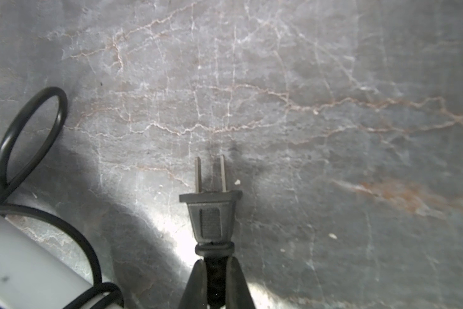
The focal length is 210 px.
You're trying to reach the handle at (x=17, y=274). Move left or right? left
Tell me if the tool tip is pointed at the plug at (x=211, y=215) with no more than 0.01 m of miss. no
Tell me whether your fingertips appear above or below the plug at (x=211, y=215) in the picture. below
